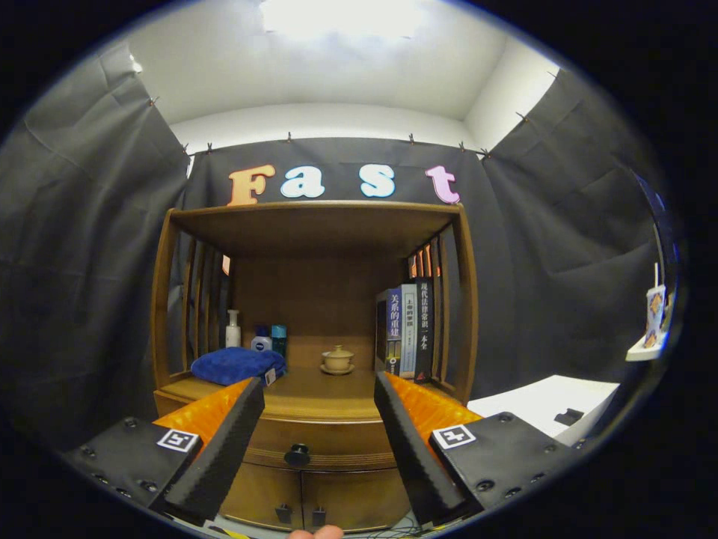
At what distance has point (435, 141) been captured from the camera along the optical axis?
1.872 metres

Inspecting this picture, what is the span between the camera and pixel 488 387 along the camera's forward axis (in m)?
1.103

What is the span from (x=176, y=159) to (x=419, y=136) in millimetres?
1986

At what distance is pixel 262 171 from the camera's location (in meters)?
1.410

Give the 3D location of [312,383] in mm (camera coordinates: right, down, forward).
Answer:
(-101, 308, 511)

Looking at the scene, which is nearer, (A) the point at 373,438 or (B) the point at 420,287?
(A) the point at 373,438

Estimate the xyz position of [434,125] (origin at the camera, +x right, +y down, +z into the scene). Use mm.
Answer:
(836, -1661, 1991)

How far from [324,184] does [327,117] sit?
1.146 meters

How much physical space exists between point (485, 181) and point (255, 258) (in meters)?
1.659

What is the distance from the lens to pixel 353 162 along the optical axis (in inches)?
58.17

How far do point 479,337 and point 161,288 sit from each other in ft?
4.541

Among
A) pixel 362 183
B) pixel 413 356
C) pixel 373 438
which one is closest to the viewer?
pixel 373 438

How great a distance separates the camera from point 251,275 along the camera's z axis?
728 millimetres

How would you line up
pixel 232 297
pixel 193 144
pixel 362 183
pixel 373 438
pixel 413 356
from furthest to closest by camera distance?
1. pixel 193 144
2. pixel 362 183
3. pixel 232 297
4. pixel 413 356
5. pixel 373 438

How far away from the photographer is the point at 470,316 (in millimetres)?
385

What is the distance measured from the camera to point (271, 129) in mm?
1744

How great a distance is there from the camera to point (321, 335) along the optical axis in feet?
2.303

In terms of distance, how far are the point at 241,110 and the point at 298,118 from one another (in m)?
0.739

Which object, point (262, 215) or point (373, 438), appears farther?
point (262, 215)

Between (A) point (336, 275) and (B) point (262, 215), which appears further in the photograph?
(A) point (336, 275)

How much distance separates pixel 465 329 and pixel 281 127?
88.57 inches

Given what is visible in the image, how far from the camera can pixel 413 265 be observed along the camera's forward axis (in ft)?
2.400

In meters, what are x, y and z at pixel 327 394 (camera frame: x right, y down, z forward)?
(-0.054, 0.293, 0.440)
